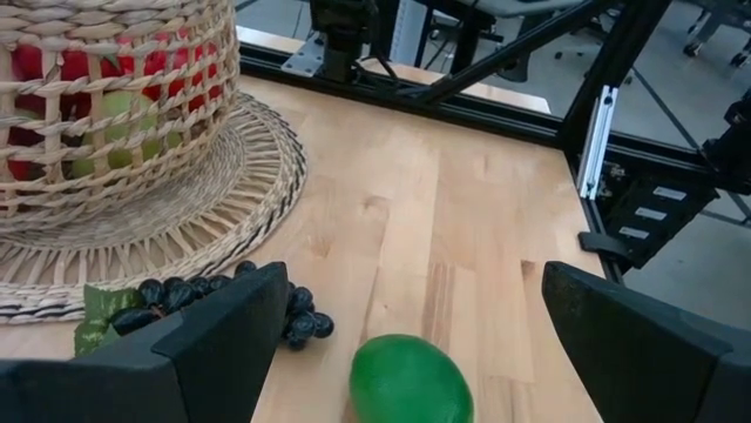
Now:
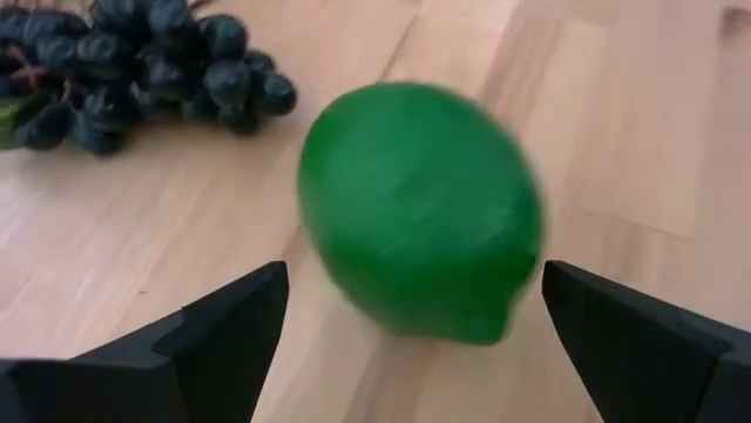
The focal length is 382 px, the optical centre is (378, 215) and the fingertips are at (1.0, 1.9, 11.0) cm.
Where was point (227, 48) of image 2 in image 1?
[303, 307]
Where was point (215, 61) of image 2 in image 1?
[298, 314]
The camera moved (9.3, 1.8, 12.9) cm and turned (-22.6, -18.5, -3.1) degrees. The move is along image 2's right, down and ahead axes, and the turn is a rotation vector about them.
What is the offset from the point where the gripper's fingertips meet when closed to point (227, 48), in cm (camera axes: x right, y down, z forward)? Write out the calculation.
Match in image 1: (303, 307)
Lens distortion: small
With the camera's turn undone = (303, 307) rotated by (22.6, 18.5, 3.1) degrees = (429, 152)
Shift in x = 429 - 227 = 202 px
Pixels from centre = 429 - 378 = 51 px
Depth = (focal length * move right - pixels from centre * move ahead) / shift = (382 * 9.3 - 51 * 12.9) / 202 = (3552.6 - 657.9) / 202 = 2894.7 / 202 = 14.3 cm
Right of the camera = (x - centre x) * depth / focal length = (227 - 378) * 14.3 / 382 = -5.7 cm
Down from the camera = (y - centre y) * depth / focal length = (48 - 215) * 14.3 / 382 = -6.3 cm
Offset = (right, down, depth) - fingertips = (-5.7, -6.3, 14.3) - (1.0, 1.9, 11.0) = (-6.7, -8.2, 3.3) cm
Between the fingers? no
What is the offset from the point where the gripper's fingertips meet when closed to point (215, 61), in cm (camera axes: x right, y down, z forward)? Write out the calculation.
Match in image 1: (298, 314)
Lens distortion: small
With the camera's turn undone = (298, 314) rotated by (22.6, 18.5, 3.1) degrees = (424, 158)
Shift in x = 424 - 215 = 209 px
Pixels from centre = 424 - 378 = 46 px
Depth = (focal length * move right - pixels from centre * move ahead) / shift = (382 * 9.3 - 46 * 12.9) / 209 = (3552.6 - 593.4) / 209 = 2959.2 / 209 = 14.2 cm
Right of the camera = (x - centre x) * depth / focal length = (215 - 378) * 14.2 / 382 = -6.1 cm
Down from the camera = (y - centre y) * depth / focal length = (61 - 215) * 14.2 / 382 = -5.7 cm
Offset = (right, down, depth) - fingertips = (-6.1, -5.7, 14.2) - (1.0, 1.9, 11.0) = (-7.1, -7.6, 3.2) cm
Between the fingers? no
